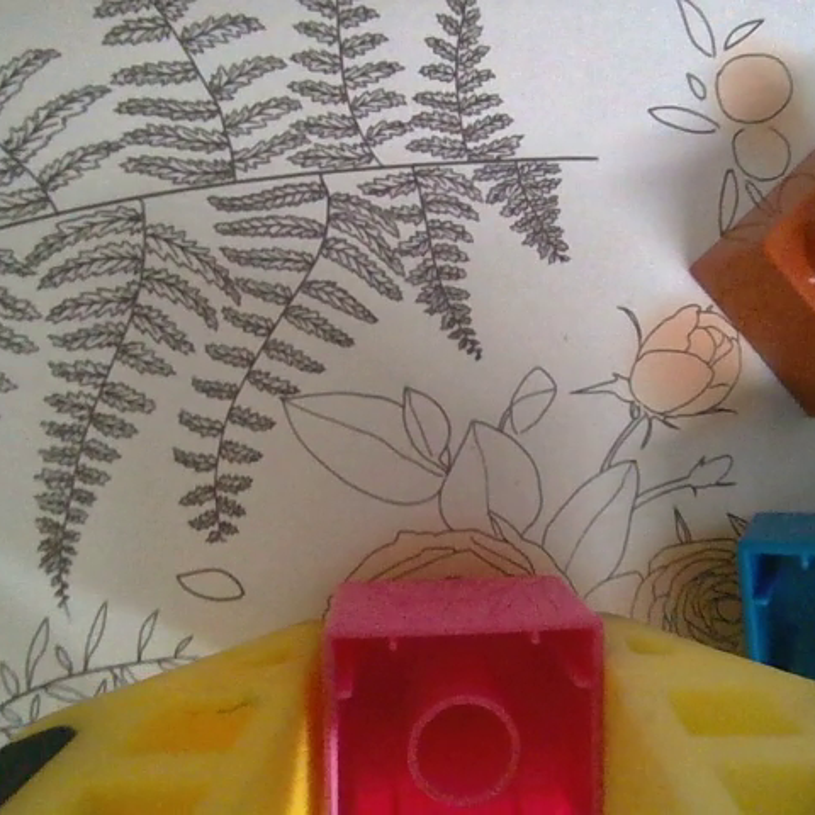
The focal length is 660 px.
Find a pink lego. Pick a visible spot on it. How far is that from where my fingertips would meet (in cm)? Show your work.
Where the fingertips would meet: at (458, 650), depth ≈ 9.4 cm
Pink lego: at (464, 683), depth ≈ 7.5 cm
Forward = object depth - fingertip depth = 7.5 - 9.4 = -1.9 cm
Right of the fingertips ≈ 0.0 cm
Down from the fingertips ≈ -0.3 cm
Distance = sqrt(forward^2 + right^2 + down^2) = sqrt((-1.9)^2 + 0.0^2 + (-0.3)^2) = 1.9 cm
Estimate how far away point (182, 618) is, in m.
0.09
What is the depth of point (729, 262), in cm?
9.2
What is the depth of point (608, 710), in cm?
7.5
